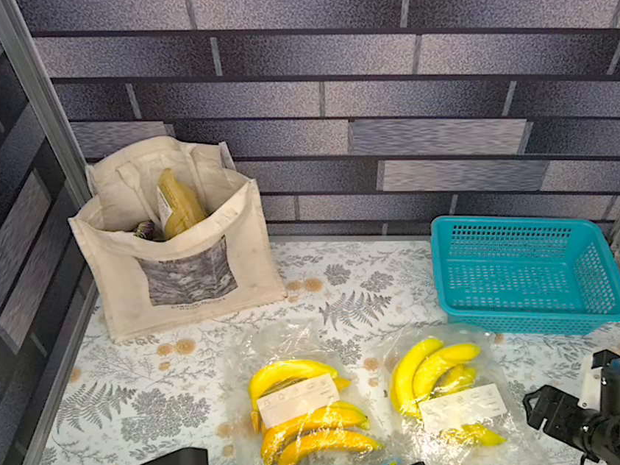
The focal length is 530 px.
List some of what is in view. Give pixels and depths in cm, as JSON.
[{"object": "yellow item in tote", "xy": [188, 210], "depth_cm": 95.2}, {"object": "teal plastic basket", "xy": [496, 274], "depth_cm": 117.3}, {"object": "beige canvas tote bag", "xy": [226, 263], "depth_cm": 98.4}]
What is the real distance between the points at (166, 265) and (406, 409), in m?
0.467
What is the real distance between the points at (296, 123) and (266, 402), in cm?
53.9
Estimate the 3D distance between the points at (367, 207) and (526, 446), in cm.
60.2
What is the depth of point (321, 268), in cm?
118.6
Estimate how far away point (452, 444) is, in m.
0.870
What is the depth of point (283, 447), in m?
0.880
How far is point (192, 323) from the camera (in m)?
1.092
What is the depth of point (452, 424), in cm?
88.6
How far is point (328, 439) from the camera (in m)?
0.891
